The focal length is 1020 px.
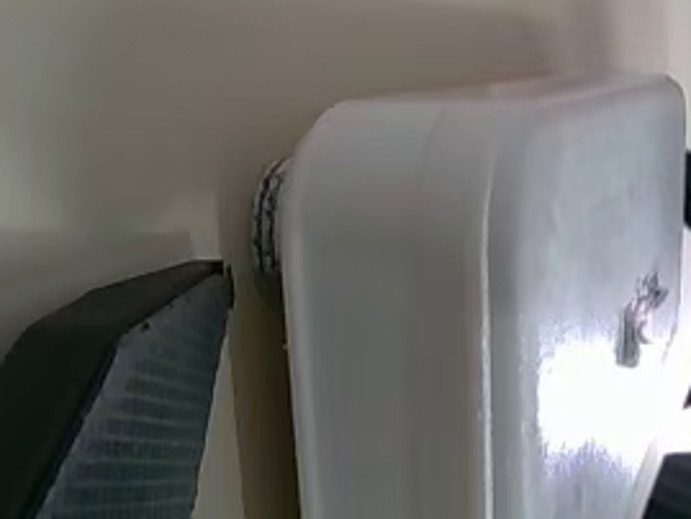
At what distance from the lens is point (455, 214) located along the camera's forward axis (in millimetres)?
94

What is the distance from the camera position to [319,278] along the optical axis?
3.92 inches

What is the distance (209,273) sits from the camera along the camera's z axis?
0.091m

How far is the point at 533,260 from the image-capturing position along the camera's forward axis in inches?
3.76

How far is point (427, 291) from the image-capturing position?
0.314 ft

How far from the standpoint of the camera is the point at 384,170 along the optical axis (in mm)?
97

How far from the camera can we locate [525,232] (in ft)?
0.311

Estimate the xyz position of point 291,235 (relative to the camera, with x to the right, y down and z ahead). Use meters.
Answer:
(-0.005, -0.002, 0.101)

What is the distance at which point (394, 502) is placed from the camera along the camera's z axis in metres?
0.103

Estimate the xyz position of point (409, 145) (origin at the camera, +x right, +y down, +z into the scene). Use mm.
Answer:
(6, -11, 98)

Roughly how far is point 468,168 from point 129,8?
34mm

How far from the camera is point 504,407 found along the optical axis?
0.317ft

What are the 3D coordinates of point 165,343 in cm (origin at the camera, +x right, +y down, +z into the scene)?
(-1.4, 0.6, 8.1)
